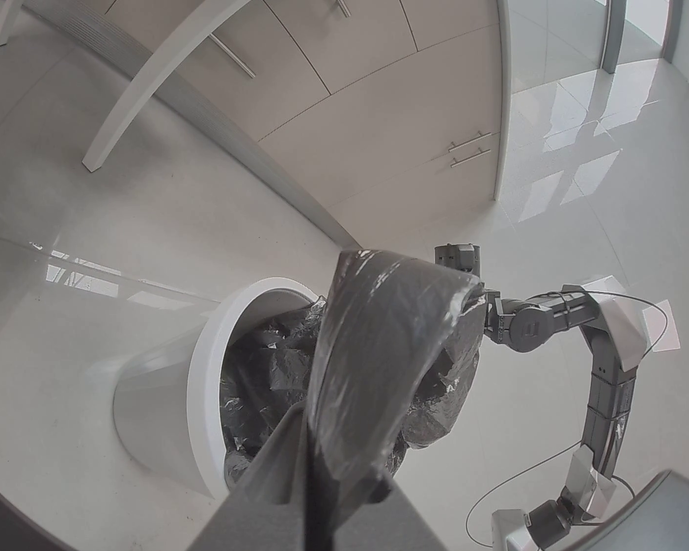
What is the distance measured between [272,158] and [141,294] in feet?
1.663

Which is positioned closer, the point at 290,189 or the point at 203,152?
the point at 203,152

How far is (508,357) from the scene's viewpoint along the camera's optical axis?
83.5cm

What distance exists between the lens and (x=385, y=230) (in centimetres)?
115.1

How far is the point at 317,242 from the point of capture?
106.0 centimetres

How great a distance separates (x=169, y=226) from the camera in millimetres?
397

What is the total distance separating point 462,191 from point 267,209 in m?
0.769

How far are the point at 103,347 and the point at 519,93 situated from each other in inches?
77.43

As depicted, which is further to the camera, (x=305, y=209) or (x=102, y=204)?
(x=305, y=209)

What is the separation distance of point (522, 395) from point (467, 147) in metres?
0.880

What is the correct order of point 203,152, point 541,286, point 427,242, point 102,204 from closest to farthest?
point 102,204 → point 203,152 → point 541,286 → point 427,242

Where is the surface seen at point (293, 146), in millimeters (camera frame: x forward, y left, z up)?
(633, 130, 350)

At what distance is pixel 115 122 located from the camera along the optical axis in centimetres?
22.4

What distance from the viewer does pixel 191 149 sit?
0.507m

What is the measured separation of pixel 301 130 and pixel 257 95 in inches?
5.79

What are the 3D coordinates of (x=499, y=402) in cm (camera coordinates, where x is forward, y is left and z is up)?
(80.2, -57.4, -45.6)

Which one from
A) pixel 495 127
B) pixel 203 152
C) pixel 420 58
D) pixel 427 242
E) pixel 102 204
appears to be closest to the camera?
pixel 102 204

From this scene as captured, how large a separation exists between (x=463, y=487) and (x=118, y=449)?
1.089 metres

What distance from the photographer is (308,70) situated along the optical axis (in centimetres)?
45.0

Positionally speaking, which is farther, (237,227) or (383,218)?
(383,218)

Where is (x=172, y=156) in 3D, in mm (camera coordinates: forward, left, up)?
(444, 368, 263)

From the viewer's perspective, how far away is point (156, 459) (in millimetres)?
162

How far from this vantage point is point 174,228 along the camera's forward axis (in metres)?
0.407
